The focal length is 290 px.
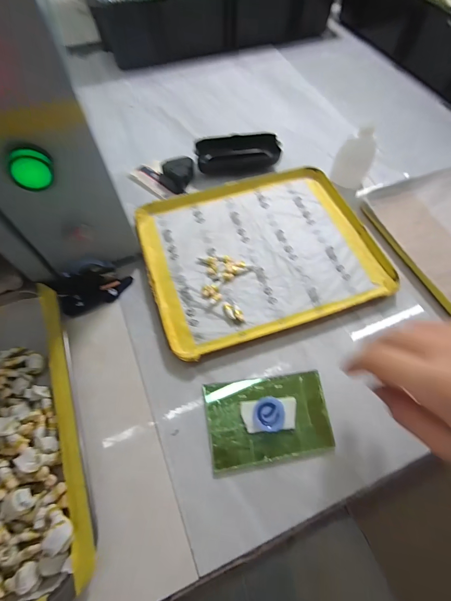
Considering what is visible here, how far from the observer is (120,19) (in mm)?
455

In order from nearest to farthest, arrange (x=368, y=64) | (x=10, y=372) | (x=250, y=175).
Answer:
1. (x=10, y=372)
2. (x=250, y=175)
3. (x=368, y=64)

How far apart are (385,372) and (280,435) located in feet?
0.355

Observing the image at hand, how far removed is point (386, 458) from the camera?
0.240m

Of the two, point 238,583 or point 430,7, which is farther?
point 430,7

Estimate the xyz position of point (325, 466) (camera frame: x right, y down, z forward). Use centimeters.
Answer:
(8.0, 13.3, 23.5)

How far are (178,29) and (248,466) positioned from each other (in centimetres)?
64.7

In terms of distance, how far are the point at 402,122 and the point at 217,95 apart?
287 millimetres

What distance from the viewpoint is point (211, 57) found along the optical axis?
1.738ft

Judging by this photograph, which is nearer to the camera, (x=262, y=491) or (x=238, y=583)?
(x=262, y=491)

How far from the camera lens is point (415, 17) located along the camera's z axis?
0.464 meters

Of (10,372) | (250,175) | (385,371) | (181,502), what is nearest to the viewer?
(385,371)

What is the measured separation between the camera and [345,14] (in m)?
0.573

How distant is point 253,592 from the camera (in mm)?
311

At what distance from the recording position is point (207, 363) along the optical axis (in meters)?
0.278

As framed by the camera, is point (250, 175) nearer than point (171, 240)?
No

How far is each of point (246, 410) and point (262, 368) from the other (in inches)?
1.72

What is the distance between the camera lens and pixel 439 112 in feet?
1.447

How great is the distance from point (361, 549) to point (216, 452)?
30.9 centimetres

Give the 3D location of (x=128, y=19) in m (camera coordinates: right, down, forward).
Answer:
(-0.151, -0.440, 0.459)

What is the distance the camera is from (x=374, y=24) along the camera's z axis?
0.534 metres

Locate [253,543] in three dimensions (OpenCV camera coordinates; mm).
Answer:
(21, 179, 215)
